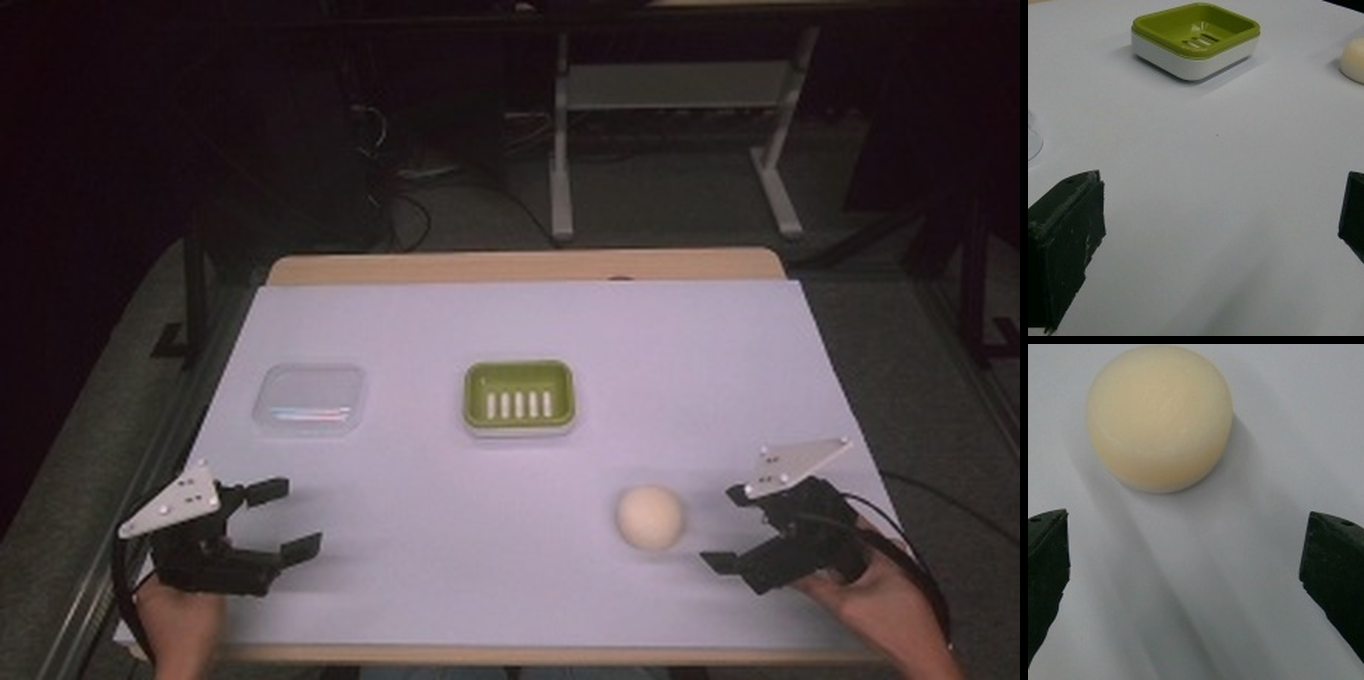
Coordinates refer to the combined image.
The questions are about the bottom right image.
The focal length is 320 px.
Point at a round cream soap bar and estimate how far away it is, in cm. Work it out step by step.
Location: (1159, 416)
Opposite edges: (1087, 419), (1232, 419)
Size in pixels = 1232 − 1087 = 145 px
Physical size ≈ 6.1 cm
Distance from the camera = focal length × physical size / size in pixels = 320 × 6.1 / 145 = 13.5 cm
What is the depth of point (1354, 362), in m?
0.178
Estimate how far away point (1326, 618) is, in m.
0.131
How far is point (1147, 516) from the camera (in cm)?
15.2
